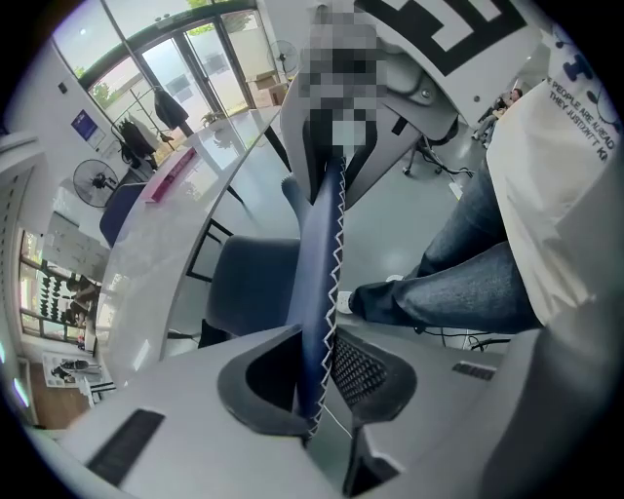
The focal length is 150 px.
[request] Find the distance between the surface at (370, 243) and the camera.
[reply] 1055 millimetres
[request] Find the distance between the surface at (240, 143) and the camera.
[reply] 384 millimetres
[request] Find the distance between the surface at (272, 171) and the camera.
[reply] 1464 millimetres
